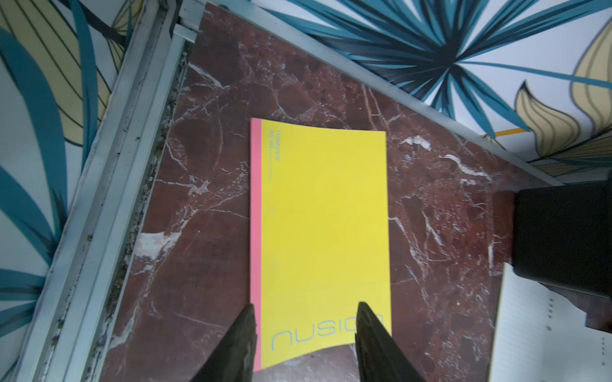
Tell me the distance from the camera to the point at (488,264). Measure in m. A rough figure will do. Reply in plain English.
The depth of the point at (488,264) is 0.34 m.
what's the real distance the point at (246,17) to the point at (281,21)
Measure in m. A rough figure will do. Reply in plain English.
A string stretched from the point at (246,17) to the point at (281,21) would measure 0.04 m.
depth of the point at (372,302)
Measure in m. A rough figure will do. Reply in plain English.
The point at (372,302) sits 0.24 m from the camera.
